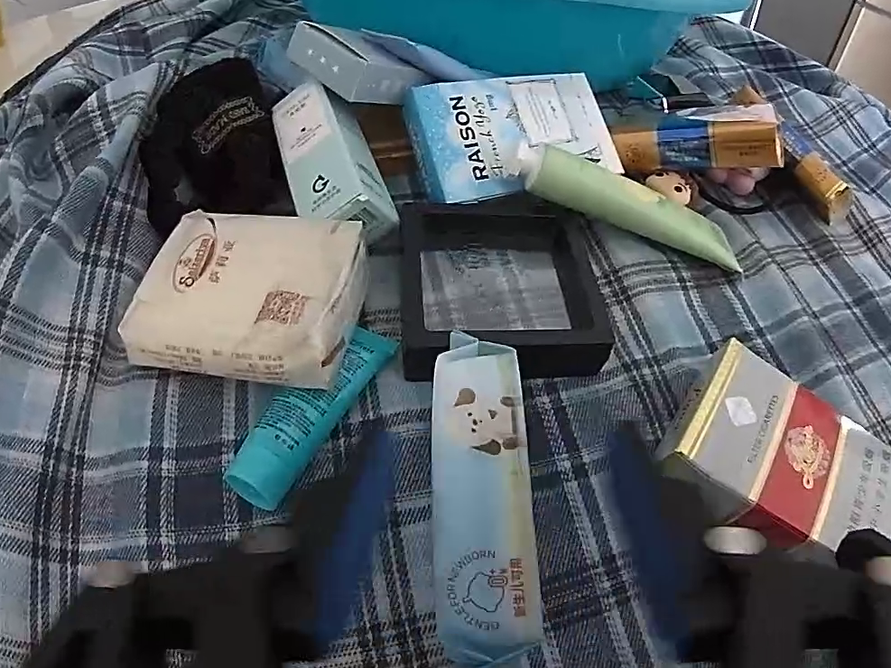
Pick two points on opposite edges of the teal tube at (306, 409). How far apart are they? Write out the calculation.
True size ≈ 2.0 cm
Edges: (279, 389), (333, 430)
Size in pixels = √((333 - 279)² + (430 - 389)²) = 68 px
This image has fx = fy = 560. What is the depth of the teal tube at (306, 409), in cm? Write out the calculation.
Depth = focal length · true size / size in pixels = 560 · 2.0 / 68 = 16.5 cm
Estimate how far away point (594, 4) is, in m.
0.240
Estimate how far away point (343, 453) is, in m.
0.164
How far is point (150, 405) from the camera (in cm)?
15.9
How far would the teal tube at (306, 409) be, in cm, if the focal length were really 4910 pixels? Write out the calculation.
Depth = focal length · true size / size in pixels = 4910 · 2.0 / 68 = 144.4 cm
